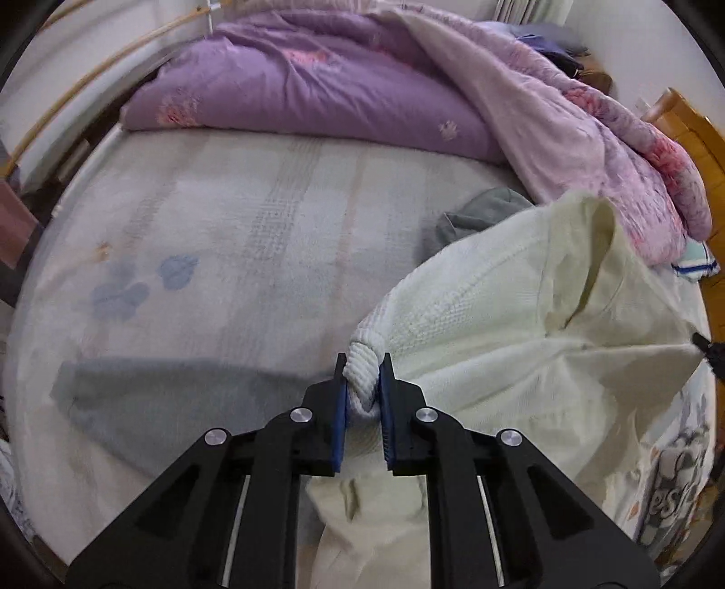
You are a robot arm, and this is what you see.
### Find a cream-white knitted garment. Give the pixel, then the depth in centimetres.
(508, 335), 17.7 cm

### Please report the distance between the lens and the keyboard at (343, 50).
I can't spot any keyboard.

